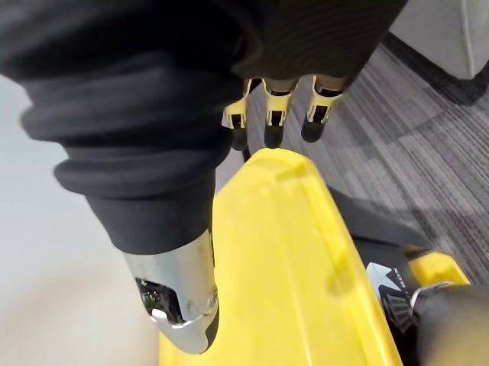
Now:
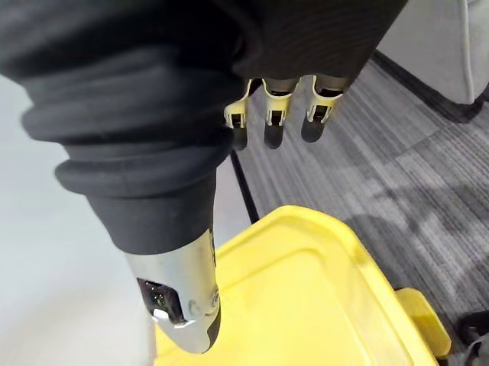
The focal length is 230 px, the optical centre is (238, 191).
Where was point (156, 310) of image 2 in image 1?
on the gripper
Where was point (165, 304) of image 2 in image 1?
on the gripper
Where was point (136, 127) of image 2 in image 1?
on the gripper
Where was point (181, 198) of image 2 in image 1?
on the gripper
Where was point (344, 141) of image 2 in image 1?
[351, 123]
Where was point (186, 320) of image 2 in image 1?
on the gripper
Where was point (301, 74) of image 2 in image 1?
on the gripper
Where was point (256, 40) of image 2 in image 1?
on the gripper
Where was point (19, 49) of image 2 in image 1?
on the gripper
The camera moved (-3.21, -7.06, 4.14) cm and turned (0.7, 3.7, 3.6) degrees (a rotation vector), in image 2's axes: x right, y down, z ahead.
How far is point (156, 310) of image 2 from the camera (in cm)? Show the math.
In image 1: it moves with the camera, so can't triangulate
Estimated depth ≈ 6.6 cm
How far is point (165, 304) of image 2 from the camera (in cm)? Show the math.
In image 1: it moves with the camera, so can't triangulate
Estimated depth ≈ 6.4 cm
